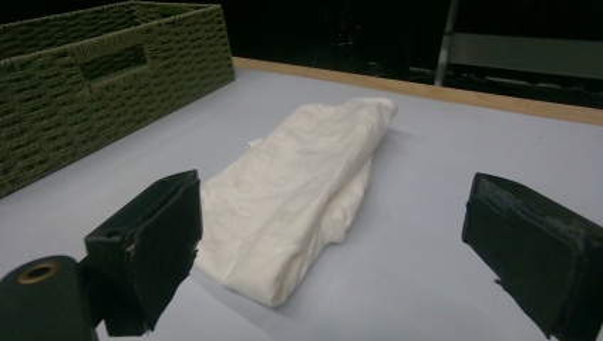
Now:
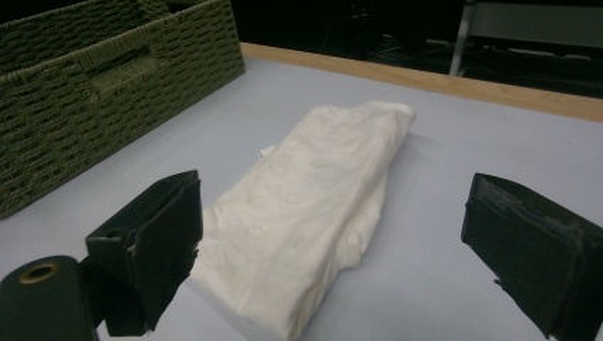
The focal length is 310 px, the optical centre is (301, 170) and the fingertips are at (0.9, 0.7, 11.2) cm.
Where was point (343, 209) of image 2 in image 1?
[328, 185]
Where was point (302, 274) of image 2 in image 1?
[287, 242]
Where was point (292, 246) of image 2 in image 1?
[277, 220]
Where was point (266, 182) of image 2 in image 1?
[254, 169]
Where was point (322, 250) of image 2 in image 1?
[307, 220]
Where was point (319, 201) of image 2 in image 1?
[305, 182]
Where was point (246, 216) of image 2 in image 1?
[233, 198]
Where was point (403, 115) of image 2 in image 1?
[385, 108]
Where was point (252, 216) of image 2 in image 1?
[239, 198]
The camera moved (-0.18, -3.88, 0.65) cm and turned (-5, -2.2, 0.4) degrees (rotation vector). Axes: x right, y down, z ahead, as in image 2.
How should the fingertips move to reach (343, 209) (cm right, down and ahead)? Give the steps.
In image 1: (328, 185)
Lens distortion: small
Corrected for the turn = (328, 185) rotated by (5, 2.2, -0.4) degrees = (340, 158)
Shift in y = 158 - 209 = -51 px
Pixels from centre = 158 - 170 = -12 px
Depth = (focal length · move down - pixels from centre · move ahead) / shift = (310 · (-3.88) - (-12) · 0.65) / (-51) = (-1202.8 - (-7.8)) / (-51) = -1195 / (-51) = 23.4 cm
Right of the camera = (x - centre x) · depth / focal length = (343 - 301) · 23.4 / 310 = 3.2 cm
Down from the camera = (y - centre y) · depth / focal length = (209 - 170) · 23.4 / 310 = 2.9 cm
Offset = (right, down, depth) - fingertips = (3.2, 2.9, 23.4) - (0.9, 0.7, 11.2) = (2.3, 2.2, 12.2) cm
Between the fingers? no
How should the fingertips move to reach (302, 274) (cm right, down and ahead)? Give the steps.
In image 1: (287, 242)
Lens distortion: small
Corrected for the turn = (287, 242) rotated by (5, 2.2, -0.4) degrees = (299, 214)
Shift in y = 214 - 274 = -60 px
Pixels from centre = 214 - 170 = 44 px
Depth = (focal length · move down - pixels from centre · move ahead) / shift = (310 · (-3.88) - 44 · 0.65) / (-60) = (-1202.8 - 28.6) / (-60) = -1231.4 / (-60) = 20.5 cm
Right of the camera = (x - centre x) · depth / focal length = (302 - 301) · 20.5 / 310 = 0.1 cm
Down from the camera = (y - centre y) · depth / focal length = (274 - 170) · 20.5 / 310 = 6.9 cm
Offset = (right, down, depth) - fingertips = (0.1, 6.9, 20.5) - (0.9, 0.7, 11.2) = (-0.8, 6.2, 9.3) cm
Between the fingers? no
